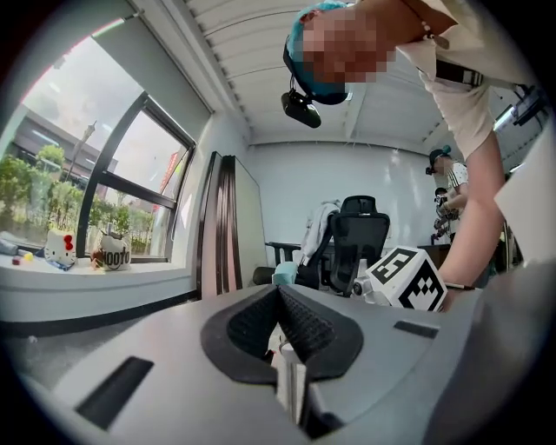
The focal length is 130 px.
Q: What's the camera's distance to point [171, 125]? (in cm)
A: 110 cm
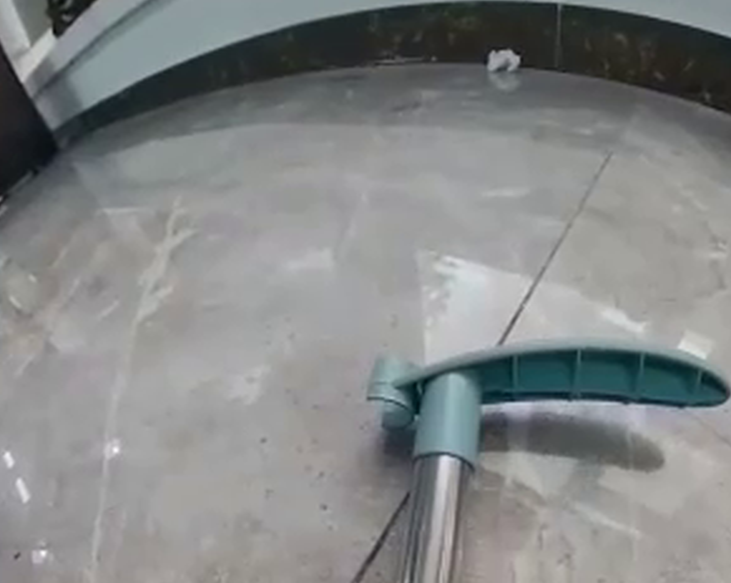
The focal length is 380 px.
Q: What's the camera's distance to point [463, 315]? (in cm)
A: 19 cm
